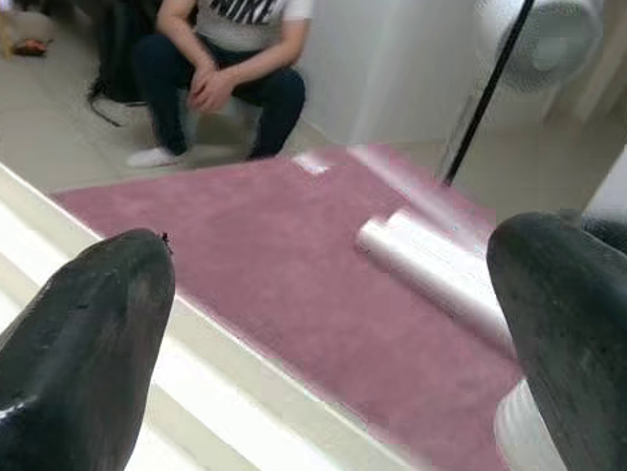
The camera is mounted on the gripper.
foreground pick, the spot at <369, 422> vs the spot at <308, 291>: The spot at <369, 422>.
depth reading for the spot at <190, 352>: 0.341 m.
more distant of the spot at <395, 217> / the spot at <600, 269>: The spot at <395, 217>.
the spot at <131, 434> distance to camera: 0.077 m.
